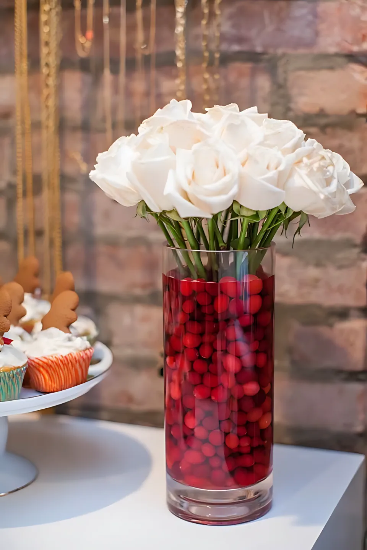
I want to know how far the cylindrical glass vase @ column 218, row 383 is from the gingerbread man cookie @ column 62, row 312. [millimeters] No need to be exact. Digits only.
190

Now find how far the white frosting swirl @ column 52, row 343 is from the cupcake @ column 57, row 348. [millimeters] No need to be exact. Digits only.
9

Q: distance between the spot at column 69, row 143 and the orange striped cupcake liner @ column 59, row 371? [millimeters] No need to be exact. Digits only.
302

